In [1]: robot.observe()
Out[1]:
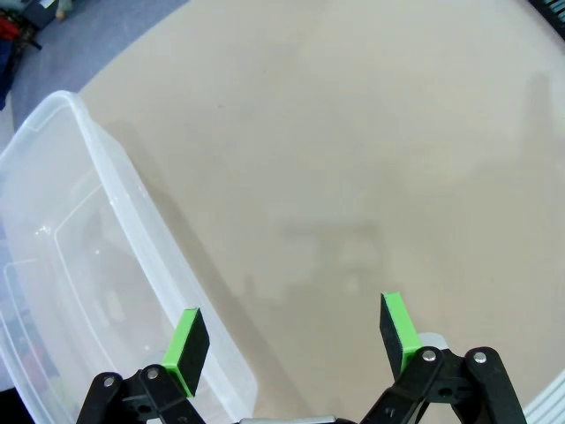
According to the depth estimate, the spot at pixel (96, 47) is 1392 millimeters from the camera.
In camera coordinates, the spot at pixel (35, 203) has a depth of 300 millimeters.
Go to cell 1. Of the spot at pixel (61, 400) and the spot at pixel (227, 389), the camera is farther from the spot at pixel (61, 400).
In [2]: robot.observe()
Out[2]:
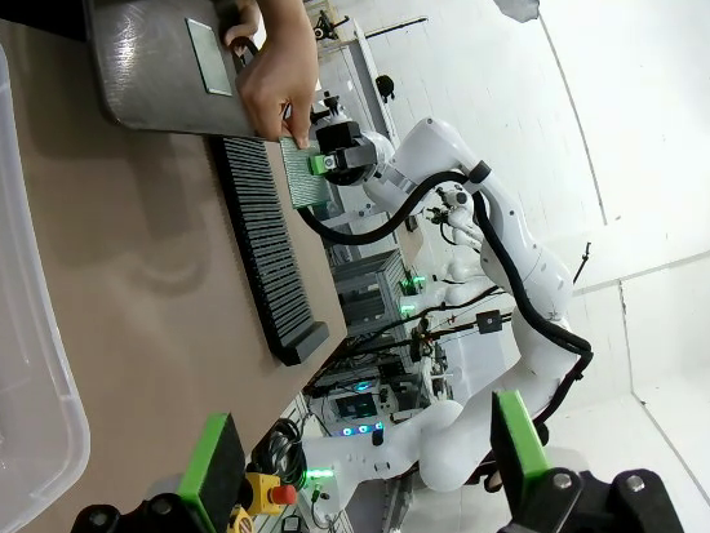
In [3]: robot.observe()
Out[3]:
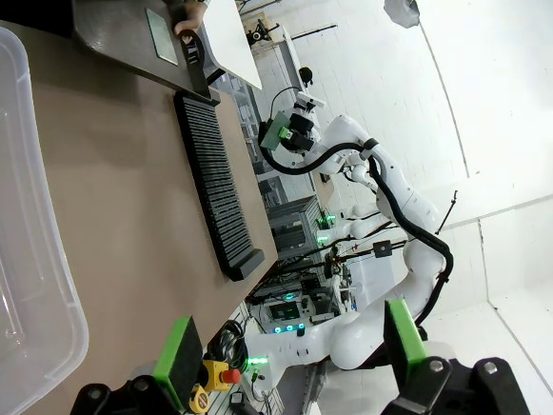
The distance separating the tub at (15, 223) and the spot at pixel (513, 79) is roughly 4755 millimeters.
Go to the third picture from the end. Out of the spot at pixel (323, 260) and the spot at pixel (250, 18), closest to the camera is the spot at pixel (323, 260).
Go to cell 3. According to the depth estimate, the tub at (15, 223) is 273 millimeters from the camera.
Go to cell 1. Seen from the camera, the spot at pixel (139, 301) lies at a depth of 289 millimeters.
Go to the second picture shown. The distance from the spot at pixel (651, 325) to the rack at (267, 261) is 4406 millimeters.
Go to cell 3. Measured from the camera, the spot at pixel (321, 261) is 2610 millimeters away.
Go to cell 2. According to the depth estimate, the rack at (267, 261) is 814 millimeters from the camera.
